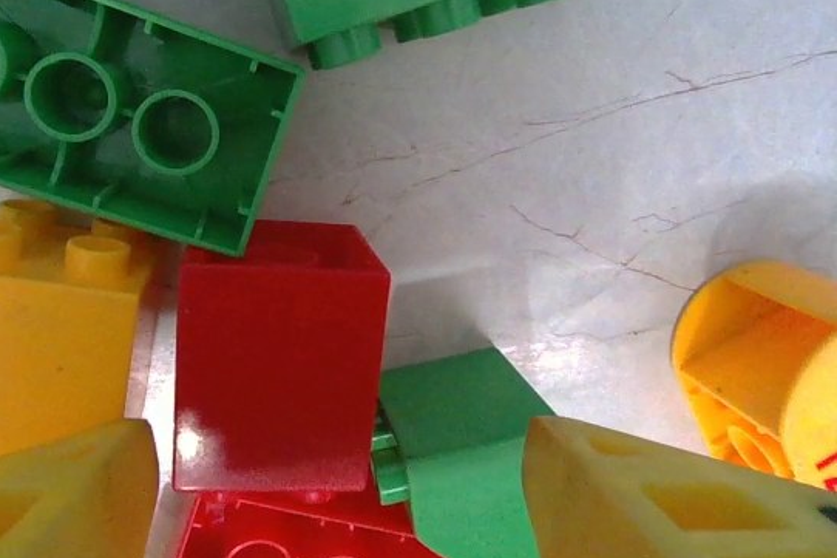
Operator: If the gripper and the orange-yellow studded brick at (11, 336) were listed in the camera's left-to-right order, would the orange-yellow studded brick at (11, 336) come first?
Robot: Yes
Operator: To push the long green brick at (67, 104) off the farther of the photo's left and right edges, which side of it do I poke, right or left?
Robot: Left
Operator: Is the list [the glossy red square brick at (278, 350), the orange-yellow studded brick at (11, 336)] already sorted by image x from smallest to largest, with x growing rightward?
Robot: No
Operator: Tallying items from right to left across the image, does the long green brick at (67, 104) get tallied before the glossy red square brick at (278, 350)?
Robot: No
